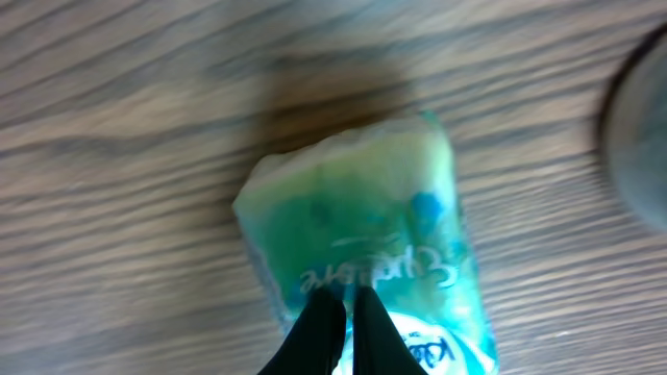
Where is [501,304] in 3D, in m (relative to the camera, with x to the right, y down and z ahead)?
(0.058, 0.040, 0.116)

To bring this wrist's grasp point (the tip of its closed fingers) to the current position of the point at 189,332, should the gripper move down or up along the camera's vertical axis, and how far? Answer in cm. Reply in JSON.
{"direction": "down", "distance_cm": 1.8}

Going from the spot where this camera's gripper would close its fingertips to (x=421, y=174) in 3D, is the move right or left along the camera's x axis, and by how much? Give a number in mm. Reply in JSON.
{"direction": "right", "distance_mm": 23}

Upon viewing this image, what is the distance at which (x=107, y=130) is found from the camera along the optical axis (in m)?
0.098

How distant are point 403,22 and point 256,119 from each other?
4.8 centimetres

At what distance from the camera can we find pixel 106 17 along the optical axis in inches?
3.48

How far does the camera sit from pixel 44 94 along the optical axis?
0.094 metres

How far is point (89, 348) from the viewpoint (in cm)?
12.2

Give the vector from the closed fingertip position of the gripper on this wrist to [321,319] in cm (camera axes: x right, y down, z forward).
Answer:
(-0.2, -0.4, -2.0)

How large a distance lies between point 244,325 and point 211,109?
75mm

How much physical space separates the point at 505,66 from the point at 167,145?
0.099 m

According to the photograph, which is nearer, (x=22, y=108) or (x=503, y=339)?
(x=22, y=108)

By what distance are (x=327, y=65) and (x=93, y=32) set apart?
63mm

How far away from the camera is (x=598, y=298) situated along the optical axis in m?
0.115

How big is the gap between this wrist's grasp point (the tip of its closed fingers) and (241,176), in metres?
0.047

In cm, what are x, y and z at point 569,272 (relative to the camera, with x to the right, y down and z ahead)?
(7.9, 2.8, 11.2)

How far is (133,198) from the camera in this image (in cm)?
10.4

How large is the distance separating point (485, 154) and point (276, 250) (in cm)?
6.6

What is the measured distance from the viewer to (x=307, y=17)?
88 mm

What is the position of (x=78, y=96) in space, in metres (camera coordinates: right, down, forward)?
(-0.072, -0.026, 0.095)

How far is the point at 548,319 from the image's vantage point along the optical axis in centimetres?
11.8

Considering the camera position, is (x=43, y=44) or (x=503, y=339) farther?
(x=503, y=339)

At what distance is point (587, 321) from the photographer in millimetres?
118
